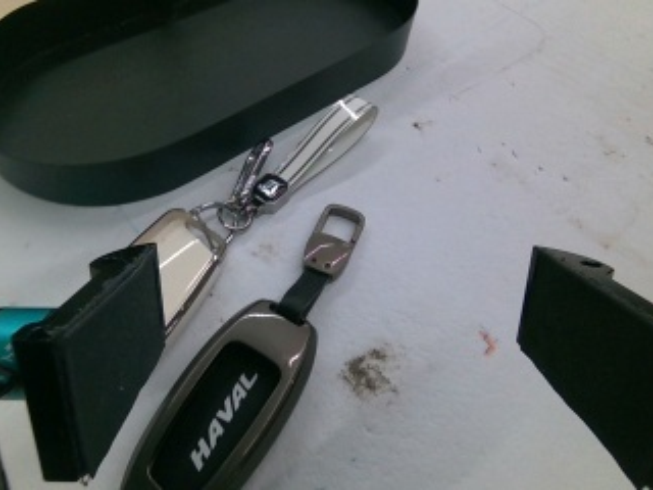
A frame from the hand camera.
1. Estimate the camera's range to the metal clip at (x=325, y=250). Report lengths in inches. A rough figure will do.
8 in
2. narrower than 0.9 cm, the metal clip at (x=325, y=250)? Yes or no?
no
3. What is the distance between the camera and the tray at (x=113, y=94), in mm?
266 mm
